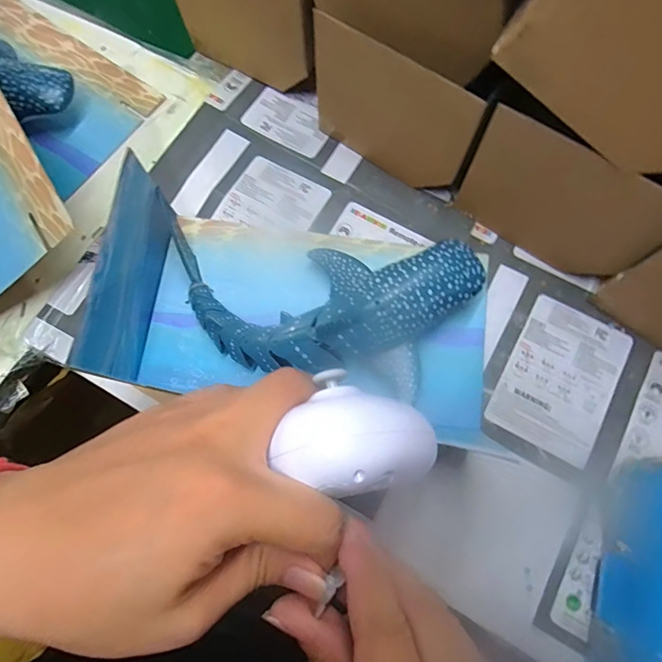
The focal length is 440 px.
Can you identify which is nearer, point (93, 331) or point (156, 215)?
point (93, 331)

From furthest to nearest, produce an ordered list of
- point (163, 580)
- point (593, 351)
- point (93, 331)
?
point (593, 351) > point (93, 331) > point (163, 580)

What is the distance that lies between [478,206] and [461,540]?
300 millimetres

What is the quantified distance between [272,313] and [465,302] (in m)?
0.154

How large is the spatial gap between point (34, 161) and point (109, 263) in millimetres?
136

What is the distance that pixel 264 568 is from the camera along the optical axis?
16.9 centimetres

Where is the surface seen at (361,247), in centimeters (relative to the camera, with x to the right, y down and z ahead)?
(2.7, -7.2, 38.1)

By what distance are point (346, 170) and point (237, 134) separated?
122 millimetres

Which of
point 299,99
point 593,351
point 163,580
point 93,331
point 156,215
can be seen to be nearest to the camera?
point 163,580

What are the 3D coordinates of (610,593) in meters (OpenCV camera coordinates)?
(0.204, 0.191, 0.321)

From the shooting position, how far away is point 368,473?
0.164m

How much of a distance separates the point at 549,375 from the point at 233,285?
0.944 ft

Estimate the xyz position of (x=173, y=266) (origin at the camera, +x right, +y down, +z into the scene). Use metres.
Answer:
(-0.140, -0.058, 0.393)

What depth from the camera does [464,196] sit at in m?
0.428

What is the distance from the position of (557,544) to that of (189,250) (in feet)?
1.255

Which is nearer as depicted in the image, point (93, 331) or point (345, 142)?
point (93, 331)

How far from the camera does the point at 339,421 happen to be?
0.568ft

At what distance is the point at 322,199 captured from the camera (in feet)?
1.445

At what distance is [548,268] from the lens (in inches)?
16.45

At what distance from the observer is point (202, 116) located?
1.530ft

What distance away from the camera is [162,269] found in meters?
0.384

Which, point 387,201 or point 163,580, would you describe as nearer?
point 163,580

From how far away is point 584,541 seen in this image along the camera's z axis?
1.146 feet
